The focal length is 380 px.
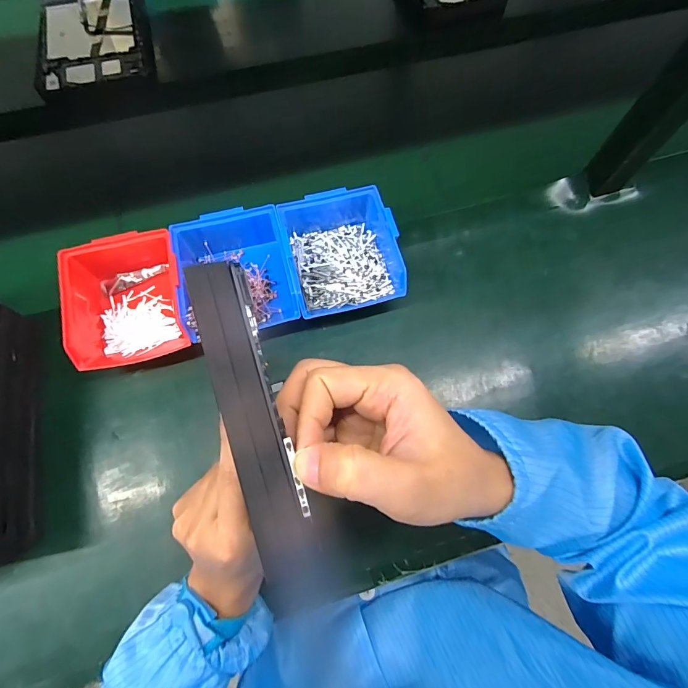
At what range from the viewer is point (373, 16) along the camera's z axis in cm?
75.3

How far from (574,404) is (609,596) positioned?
20.7 centimetres

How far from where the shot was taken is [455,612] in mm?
357

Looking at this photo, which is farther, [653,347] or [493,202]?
[493,202]

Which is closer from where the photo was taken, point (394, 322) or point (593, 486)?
point (593, 486)

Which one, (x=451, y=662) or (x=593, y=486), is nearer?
(x=593, y=486)

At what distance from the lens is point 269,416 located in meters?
0.18

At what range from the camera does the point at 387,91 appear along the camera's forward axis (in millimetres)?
703

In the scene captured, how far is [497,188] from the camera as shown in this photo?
0.51 m

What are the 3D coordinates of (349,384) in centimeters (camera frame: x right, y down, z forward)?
(0.3, 2.1, 19.7)

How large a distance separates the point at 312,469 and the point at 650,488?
0.904 ft

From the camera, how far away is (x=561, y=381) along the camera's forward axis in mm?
440

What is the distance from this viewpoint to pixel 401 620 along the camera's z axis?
0.39m

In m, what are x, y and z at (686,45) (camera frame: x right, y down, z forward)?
(0.338, -0.295, 0.370)

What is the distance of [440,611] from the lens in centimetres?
37.1

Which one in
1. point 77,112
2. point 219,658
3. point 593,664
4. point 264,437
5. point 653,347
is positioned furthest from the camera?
point 77,112

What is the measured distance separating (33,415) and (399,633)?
439mm

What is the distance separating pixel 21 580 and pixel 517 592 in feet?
1.73

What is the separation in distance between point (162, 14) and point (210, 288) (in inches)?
52.52

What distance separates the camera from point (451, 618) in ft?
1.17

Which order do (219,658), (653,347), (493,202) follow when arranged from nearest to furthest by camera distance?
(219,658) → (653,347) → (493,202)

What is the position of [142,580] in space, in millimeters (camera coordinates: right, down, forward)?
(-201, 236, 374)

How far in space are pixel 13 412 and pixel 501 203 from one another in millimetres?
614
